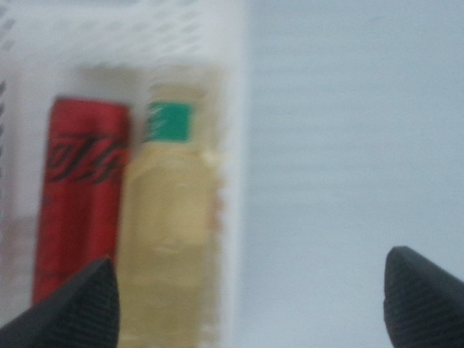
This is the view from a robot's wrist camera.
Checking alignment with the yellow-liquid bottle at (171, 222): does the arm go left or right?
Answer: left
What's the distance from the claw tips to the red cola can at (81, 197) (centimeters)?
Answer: 20.3 cm
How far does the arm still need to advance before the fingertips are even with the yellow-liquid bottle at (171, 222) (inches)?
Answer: 6.6 in
